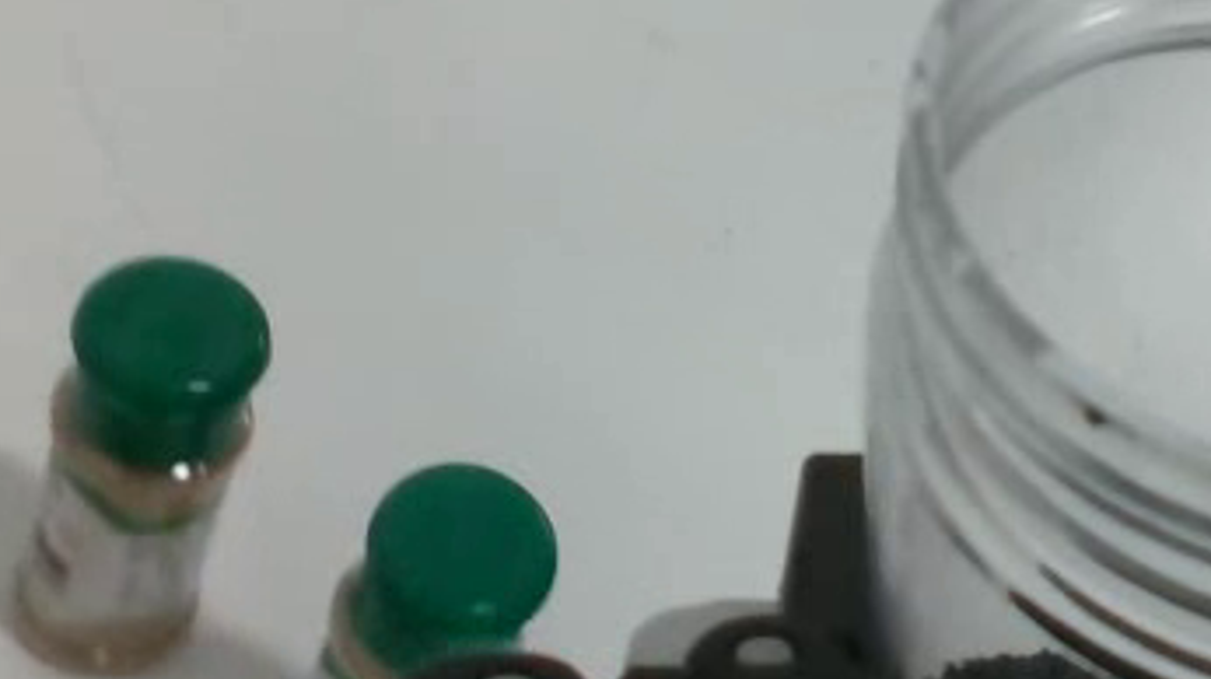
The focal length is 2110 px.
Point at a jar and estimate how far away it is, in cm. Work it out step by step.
Position in the image: (166, 337)
Edges: (54, 444), (224, 488)
Size in the image = √((224 - 54)² + (488 - 444)²) = 176 px
True size ≈ 3.3 cm
Distance = focal length · true size / size in the image = 2110 · 3.3 / 176 = 39.6 cm
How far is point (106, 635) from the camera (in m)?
0.455
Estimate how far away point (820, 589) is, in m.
0.159
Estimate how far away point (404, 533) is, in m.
0.394
